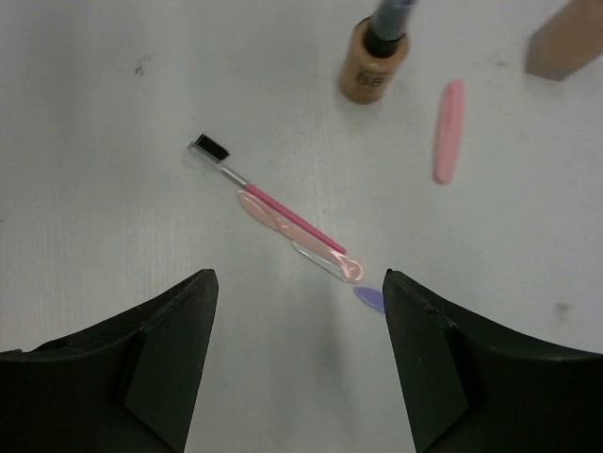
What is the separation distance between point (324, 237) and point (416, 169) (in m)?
0.086

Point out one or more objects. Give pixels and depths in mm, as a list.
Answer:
- brush (273, 203): 268 mm

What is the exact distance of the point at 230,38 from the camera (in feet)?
0.919

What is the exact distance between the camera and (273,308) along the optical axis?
0.260 meters

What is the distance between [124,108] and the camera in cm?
27.0

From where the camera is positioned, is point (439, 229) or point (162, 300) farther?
point (439, 229)

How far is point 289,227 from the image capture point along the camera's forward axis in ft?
0.876

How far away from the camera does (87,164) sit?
0.264m

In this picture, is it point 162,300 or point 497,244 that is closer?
point 162,300

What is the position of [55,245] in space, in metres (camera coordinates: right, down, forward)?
(-0.170, 0.015, 0.257)

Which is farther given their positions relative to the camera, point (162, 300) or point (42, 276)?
point (42, 276)

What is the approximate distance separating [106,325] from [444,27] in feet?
1.032

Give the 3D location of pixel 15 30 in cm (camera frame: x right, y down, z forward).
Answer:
(-20.9, -14.4, 27.2)

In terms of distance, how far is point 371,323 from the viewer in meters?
0.263

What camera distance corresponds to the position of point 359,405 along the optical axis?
0.840 ft

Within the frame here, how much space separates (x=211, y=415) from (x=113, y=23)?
29.4 centimetres

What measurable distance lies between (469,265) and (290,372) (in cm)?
15.0

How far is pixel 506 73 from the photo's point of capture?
0.289 m
